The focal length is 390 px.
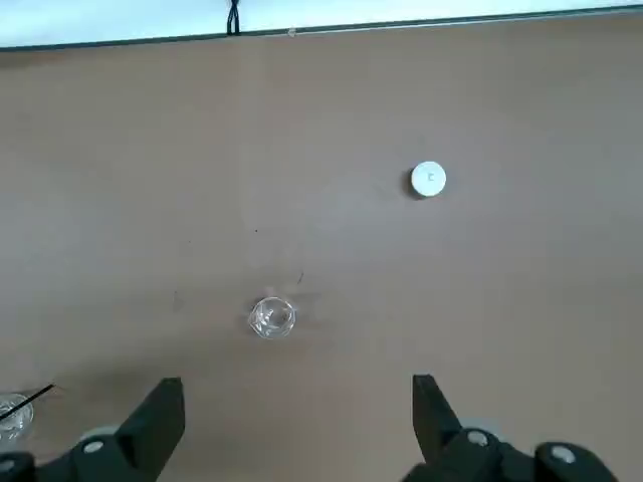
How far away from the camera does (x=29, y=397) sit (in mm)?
594

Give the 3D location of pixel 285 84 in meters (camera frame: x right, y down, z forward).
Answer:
(-0.057, -0.246, 0.603)

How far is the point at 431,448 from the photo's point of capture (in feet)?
0.38

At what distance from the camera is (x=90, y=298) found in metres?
0.60

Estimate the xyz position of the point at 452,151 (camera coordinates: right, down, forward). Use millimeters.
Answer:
(203, -144, 608)

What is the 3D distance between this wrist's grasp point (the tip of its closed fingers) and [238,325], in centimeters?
47.0

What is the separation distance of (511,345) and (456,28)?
1.668ft

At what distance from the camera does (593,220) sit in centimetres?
61.2

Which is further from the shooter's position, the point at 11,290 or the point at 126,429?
the point at 11,290

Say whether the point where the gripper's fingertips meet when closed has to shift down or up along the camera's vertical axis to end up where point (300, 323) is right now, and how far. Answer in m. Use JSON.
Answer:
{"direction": "down", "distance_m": 0.072}

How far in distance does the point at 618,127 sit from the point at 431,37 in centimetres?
32.9

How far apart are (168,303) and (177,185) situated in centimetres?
18.4

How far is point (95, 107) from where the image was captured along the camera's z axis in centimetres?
59.7

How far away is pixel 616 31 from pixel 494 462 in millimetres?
774

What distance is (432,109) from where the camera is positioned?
0.61 metres

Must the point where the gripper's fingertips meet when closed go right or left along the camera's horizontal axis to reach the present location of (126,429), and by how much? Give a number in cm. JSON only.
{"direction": "left", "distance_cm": 4.7}

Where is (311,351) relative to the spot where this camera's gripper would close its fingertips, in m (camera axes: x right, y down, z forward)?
(-0.008, 0.116, 0.450)

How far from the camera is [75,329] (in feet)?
1.96

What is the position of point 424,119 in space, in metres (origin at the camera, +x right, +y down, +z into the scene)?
(0.159, -0.192, 0.607)

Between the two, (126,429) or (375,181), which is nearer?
(126,429)

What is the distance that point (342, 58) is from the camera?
0.60 meters

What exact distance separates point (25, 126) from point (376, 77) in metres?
0.55

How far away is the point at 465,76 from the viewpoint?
60.8cm

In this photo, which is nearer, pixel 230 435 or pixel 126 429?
pixel 126 429

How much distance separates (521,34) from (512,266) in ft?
1.20
